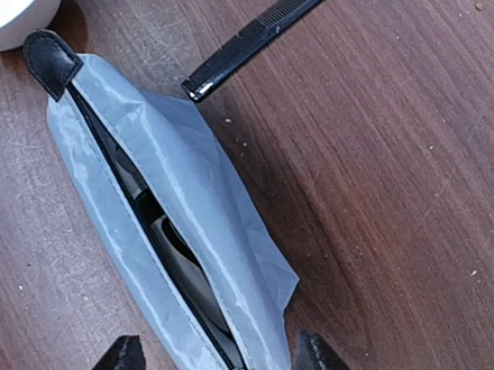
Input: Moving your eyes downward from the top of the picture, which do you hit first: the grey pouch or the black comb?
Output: the black comb
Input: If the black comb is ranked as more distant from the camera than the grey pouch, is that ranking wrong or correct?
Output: correct
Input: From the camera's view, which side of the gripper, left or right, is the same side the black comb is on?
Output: right
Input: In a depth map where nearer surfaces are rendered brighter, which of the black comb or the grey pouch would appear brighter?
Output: the grey pouch
